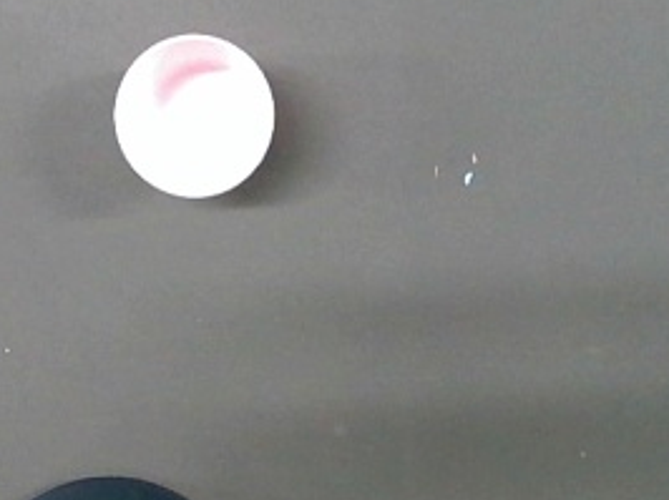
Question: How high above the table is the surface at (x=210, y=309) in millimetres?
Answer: Its height is 0 millimeters.

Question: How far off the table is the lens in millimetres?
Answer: The camera is at 552 millimeters.

